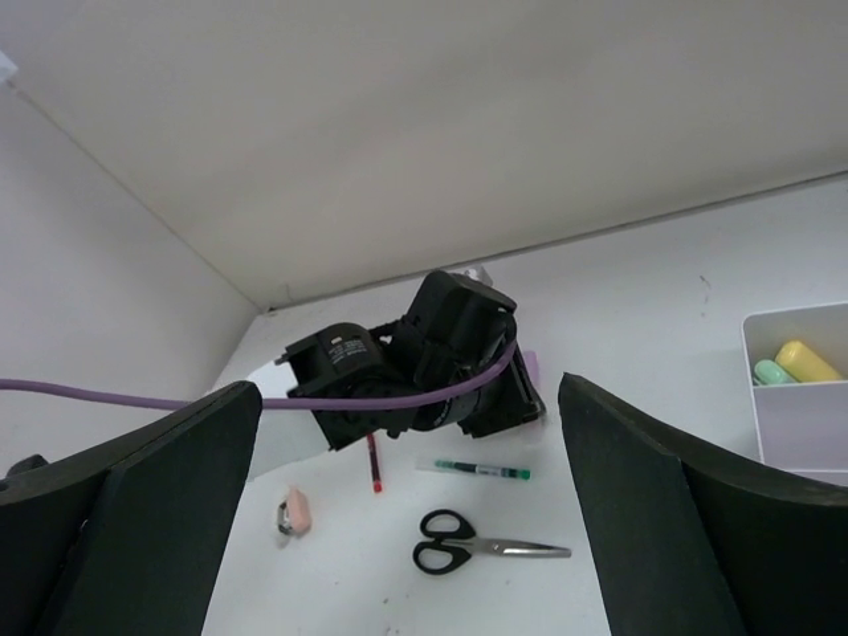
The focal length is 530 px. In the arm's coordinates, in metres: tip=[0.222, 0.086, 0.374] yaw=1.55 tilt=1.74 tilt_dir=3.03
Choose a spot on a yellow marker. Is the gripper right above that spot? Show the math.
Yellow marker: at (802, 363)
Spot straight below the gripper: below the picture
Error right in the picture ≈ 0.161 m
Error up in the picture ≈ 0.157 m
Picture right, in the arm's axes = (cos(yaw), sin(yaw)) = (cos(1.55), sin(1.55)) = (0.021, 1.000)
Picture up, in the arm's axes = (-sin(yaw), cos(yaw)) = (-1.000, 0.021)
Move = error right × picture right + error up × picture up = 0.161 × (0.021, 1.000) + 0.157 × (-1.000, 0.021) = (-0.154, 0.164) m
Goal = tip + move = (0.222, 0.086) + (-0.154, 0.164) = (0.068, 0.250) m
Length of the move = √((-0.154)² + 0.164²) = 0.225 m
Lined up (within 0.02 m)? 0.225 ≥ 0.02, so no
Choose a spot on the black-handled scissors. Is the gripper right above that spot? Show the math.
Black-handled scissors: at (460, 542)
Spot straight below the gripper: below the picture
Error right in the picture ≈ -0.155 m
Error up in the picture ≈ 0.158 m
Picture right, in the arm's axes = (cos(yaw), sin(yaw)) = (cos(1.55), sin(1.55)) = (0.021, 1.000)
Picture up, in the arm's axes = (-sin(yaw), cos(yaw)) = (-1.000, 0.021)
Move = error right × picture right + error up × picture up = -0.155 × (0.021, 1.000) + 0.158 × (-1.000, 0.021) = (-0.161, -0.152) m
Goal = tip + move = (0.222, 0.086) + (-0.161, -0.152) = (0.061, -0.066) m
Length of the move = √((-0.161)² + (-0.152)²) = 0.221 m
Lined up (within 0.02 m)? 0.221 ≥ 0.02, so no
